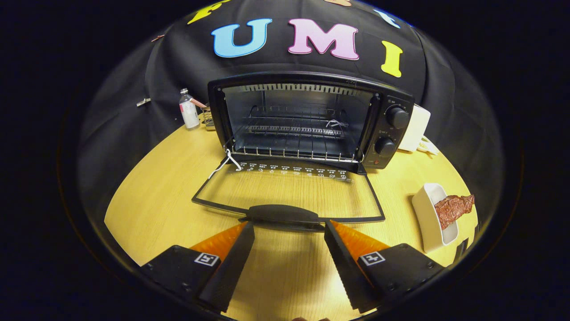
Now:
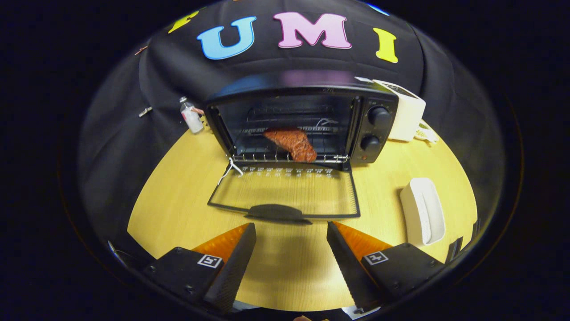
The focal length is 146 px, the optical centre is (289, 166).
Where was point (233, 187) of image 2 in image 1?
[227, 184]
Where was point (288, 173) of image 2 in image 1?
[296, 171]
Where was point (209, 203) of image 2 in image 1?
[196, 200]
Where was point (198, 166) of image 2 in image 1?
[187, 161]
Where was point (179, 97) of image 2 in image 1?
[180, 90]
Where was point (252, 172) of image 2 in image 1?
[252, 169]
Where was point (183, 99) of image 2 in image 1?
[185, 90]
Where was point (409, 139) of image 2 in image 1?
[413, 150]
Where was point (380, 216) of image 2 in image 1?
[395, 223]
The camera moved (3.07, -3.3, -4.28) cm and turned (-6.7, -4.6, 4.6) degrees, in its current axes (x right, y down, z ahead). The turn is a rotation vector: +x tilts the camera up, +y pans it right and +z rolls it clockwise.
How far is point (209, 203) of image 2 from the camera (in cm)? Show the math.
Same point in image 1: (196, 200)
Lens distortion: too large to triangulate
Depth ≈ 26.8 cm
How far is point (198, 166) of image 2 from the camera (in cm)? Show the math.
Same point in image 1: (187, 161)
Lens distortion: too large to triangulate
Depth ≈ 36.3 cm
